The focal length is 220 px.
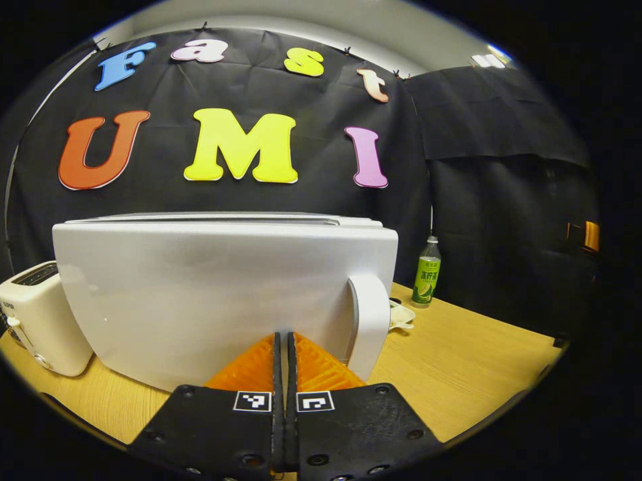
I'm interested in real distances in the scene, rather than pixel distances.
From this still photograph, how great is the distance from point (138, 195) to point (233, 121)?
40.4cm

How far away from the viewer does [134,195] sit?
16.82 inches

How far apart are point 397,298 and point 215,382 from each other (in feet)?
1.943

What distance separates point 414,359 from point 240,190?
652 mm

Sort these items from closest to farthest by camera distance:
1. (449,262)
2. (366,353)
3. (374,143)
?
(366,353)
(374,143)
(449,262)

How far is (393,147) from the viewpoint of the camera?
89.2 centimetres

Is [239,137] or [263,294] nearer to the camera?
[263,294]

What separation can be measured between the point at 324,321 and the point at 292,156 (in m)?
0.654

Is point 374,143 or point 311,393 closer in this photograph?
point 311,393

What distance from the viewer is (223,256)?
0.123 m

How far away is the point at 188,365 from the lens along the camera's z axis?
0.408 feet

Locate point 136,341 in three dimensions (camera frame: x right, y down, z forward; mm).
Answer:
(-151, 98, 109)

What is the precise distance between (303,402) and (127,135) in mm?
799

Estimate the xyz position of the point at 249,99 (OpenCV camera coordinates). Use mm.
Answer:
(-228, -577, 573)

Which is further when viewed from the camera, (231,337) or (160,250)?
(231,337)

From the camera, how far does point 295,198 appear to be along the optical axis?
677mm

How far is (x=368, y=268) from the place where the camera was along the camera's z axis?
15.0cm

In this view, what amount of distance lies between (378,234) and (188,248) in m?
0.130

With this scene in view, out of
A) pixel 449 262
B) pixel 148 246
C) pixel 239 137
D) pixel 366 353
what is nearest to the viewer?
pixel 148 246

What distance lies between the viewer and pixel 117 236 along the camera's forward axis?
9.9cm

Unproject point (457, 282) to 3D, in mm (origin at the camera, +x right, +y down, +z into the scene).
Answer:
(708, 231, 914)

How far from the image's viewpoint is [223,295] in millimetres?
126

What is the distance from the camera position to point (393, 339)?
37.6 cm
